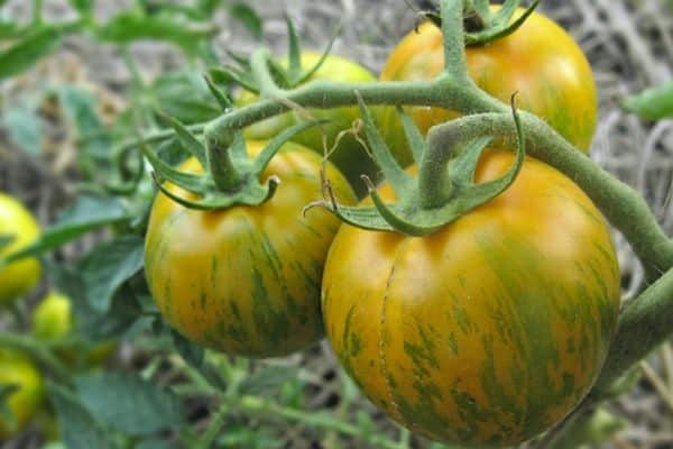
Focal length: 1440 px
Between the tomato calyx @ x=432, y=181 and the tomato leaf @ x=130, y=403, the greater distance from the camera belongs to the tomato leaf.
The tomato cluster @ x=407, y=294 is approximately 106 millimetres in width.
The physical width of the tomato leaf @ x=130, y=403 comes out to 39 millimetres.
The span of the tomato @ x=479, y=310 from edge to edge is 65 millimetres.
